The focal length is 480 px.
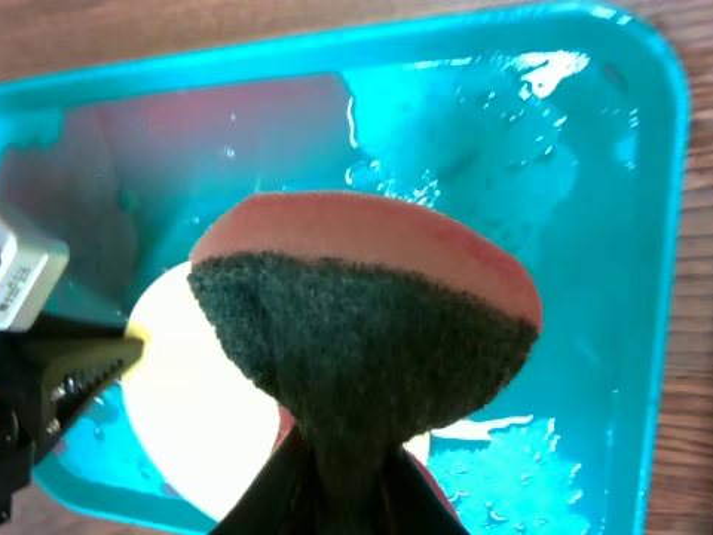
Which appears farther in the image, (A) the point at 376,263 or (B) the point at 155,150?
(B) the point at 155,150

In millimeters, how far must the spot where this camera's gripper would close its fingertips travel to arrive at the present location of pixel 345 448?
19

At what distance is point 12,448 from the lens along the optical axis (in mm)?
197

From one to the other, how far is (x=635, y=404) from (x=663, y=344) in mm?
35

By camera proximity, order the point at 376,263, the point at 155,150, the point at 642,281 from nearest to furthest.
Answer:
the point at 376,263 < the point at 642,281 < the point at 155,150

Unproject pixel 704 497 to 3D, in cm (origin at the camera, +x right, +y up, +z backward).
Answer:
(17.2, -11.4, -24.3)

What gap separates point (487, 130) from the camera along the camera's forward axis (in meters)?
0.217

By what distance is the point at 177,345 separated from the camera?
28.3cm

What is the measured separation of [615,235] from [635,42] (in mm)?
78

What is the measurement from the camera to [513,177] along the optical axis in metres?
0.220

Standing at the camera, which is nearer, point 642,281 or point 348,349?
point 348,349

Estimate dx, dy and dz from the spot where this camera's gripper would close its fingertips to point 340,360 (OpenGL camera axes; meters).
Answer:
(0.001, 0.020, 0.020)

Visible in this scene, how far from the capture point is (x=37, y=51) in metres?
0.266

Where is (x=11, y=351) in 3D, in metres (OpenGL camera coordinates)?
(-0.151, -0.037, -0.204)

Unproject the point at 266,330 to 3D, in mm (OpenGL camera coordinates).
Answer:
(-14, -10, -76)

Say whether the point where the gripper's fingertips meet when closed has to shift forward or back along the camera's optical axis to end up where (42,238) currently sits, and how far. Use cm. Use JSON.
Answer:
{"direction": "forward", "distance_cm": 9.7}

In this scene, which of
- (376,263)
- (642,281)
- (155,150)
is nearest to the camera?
(376,263)

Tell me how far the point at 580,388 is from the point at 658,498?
2.89 inches

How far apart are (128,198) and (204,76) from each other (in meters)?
0.088

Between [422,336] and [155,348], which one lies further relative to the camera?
[155,348]

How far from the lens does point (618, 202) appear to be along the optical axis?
8.34 inches

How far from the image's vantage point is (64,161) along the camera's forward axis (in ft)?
0.921

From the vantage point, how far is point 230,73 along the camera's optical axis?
236mm

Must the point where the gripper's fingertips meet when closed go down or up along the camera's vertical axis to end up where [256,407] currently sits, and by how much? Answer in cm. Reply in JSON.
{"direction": "down", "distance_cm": 5.0}

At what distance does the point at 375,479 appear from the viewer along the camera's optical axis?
0.253 feet

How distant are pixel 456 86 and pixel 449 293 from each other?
0.548 feet

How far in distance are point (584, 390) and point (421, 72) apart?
6.75 inches
